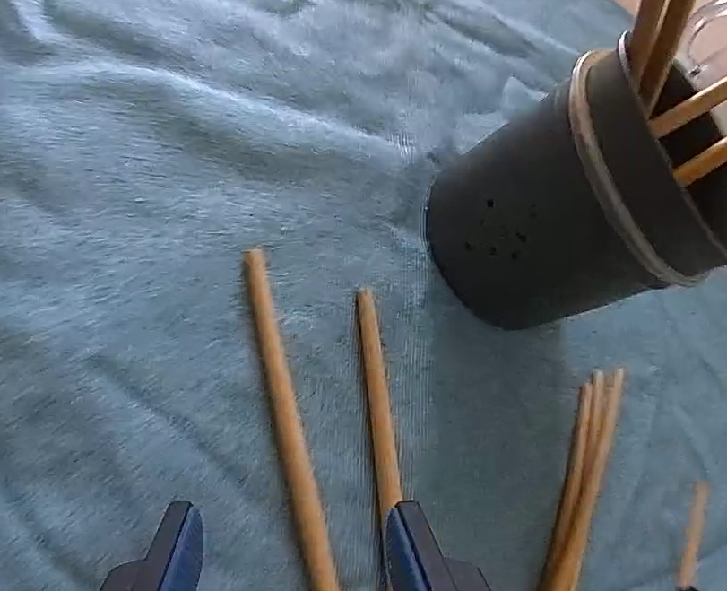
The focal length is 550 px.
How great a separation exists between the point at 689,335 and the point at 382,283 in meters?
0.228

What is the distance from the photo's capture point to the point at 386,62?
0.234m

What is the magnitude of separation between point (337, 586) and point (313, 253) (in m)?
0.105

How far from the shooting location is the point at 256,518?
14.4cm

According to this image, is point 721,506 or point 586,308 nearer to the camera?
point 586,308

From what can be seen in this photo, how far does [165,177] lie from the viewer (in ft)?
0.536

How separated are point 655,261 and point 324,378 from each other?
0.108 meters

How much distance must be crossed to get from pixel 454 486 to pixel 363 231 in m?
0.094

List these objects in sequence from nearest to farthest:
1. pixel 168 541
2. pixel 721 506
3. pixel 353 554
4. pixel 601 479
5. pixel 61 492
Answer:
pixel 168 541 → pixel 61 492 → pixel 353 554 → pixel 601 479 → pixel 721 506

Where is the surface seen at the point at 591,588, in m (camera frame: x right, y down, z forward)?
(0.104, 0.122, 0.201)

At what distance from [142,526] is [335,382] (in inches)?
2.87

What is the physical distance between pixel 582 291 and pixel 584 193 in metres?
0.040

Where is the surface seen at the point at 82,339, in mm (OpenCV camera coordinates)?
(-76, 10, 135)

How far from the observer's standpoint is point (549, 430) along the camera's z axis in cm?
21.2

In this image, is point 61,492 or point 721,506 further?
point 721,506

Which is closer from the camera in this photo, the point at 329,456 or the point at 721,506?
the point at 329,456

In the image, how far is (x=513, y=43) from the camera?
11.72 inches

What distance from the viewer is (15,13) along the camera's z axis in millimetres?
154

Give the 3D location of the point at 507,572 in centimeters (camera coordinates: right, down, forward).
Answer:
(5.6, 10.0, 18.1)

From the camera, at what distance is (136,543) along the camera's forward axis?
0.410ft

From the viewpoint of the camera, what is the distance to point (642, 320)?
274 mm

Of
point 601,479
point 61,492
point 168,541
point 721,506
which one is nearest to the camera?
point 168,541

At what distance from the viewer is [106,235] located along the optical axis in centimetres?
14.8
